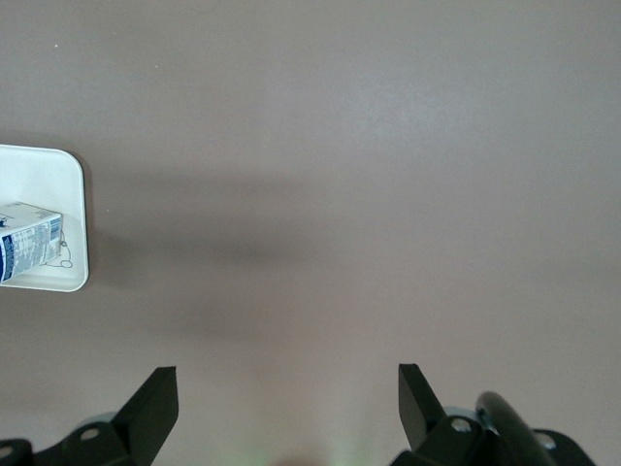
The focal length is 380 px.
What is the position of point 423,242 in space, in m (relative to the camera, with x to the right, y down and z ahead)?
(0.165, 0.011, 0.560)

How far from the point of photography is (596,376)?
60.6 centimetres

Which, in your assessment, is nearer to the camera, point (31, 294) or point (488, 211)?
point (488, 211)

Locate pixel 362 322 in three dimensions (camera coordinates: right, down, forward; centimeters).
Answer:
(7.8, 13.9, 59.4)

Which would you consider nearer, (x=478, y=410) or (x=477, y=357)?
(x=478, y=410)

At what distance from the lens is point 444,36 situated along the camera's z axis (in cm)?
49.2

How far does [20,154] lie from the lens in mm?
540

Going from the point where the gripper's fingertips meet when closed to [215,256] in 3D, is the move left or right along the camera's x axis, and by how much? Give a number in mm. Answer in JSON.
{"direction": "left", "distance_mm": 137}

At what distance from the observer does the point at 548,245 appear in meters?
0.556

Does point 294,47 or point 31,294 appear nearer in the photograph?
point 294,47

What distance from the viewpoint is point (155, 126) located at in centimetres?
53.0

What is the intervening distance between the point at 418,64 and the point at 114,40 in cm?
41.2

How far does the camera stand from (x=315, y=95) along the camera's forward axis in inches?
20.27

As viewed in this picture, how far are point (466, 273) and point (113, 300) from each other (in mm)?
555

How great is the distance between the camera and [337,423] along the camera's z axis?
2.100 ft

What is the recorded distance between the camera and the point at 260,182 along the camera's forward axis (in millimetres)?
545

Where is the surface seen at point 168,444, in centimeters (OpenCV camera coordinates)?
(-25.6, 37.1, 65.9)

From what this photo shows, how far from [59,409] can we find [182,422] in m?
0.216

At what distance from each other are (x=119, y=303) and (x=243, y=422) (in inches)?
11.41

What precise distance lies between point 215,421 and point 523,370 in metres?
0.523

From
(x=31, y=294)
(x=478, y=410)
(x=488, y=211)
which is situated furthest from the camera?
(x=31, y=294)

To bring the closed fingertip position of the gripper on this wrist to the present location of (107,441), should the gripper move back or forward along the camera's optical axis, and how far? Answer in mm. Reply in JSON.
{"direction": "back", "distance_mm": 64}

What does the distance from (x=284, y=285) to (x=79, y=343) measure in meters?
0.360

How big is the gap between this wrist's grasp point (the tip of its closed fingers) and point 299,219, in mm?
402

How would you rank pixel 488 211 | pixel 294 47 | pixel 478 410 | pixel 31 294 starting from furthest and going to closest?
pixel 31 294 → pixel 488 211 → pixel 294 47 → pixel 478 410

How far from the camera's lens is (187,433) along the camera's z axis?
2.141 feet

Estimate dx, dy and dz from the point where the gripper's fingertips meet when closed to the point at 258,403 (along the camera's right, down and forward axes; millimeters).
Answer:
(-81, 227, 471)
